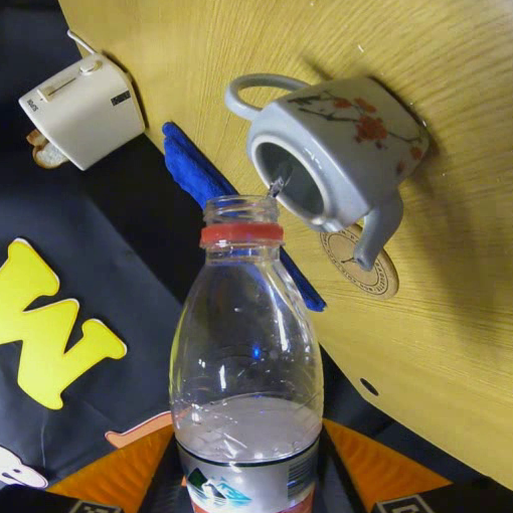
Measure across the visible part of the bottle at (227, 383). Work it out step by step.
Physical size ≈ 4.9 cm
Edge pixels: (170, 383), (322, 383)
Size in pixels = 322 - 170 = 152 px
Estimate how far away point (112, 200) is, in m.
0.54
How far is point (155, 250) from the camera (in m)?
0.59
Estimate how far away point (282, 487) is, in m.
0.09
